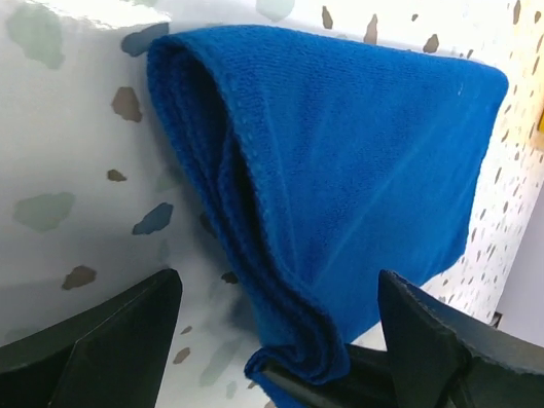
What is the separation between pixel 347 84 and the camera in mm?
162

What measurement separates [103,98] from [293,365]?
116mm

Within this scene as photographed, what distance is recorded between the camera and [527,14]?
33.6 cm

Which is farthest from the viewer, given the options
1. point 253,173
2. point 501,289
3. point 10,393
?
point 501,289

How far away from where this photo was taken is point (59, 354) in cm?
7.8

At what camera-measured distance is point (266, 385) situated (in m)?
0.17

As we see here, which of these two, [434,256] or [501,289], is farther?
[501,289]

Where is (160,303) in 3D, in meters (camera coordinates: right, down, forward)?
(-0.035, 0.032, 0.129)

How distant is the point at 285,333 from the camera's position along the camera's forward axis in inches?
6.06

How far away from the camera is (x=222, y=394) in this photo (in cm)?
19.9

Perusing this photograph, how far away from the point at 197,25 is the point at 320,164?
72 mm

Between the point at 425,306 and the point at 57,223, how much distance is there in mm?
105

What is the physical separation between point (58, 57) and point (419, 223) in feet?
0.76

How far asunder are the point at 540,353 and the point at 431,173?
19.9 centimetres

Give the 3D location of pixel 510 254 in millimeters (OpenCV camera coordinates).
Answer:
(396, 84, 635)

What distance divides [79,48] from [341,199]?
0.401 feet

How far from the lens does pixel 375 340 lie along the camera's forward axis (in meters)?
0.32

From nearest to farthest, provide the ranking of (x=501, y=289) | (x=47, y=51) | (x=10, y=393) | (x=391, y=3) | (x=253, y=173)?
(x=10, y=393), (x=47, y=51), (x=253, y=173), (x=391, y=3), (x=501, y=289)

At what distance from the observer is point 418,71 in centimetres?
19.9

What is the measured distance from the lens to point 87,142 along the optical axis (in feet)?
0.39

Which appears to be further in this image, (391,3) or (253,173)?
(391,3)

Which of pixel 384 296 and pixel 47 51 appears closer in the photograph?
pixel 47 51

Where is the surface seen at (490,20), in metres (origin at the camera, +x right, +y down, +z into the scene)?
(0.160, -0.136, 0.285)
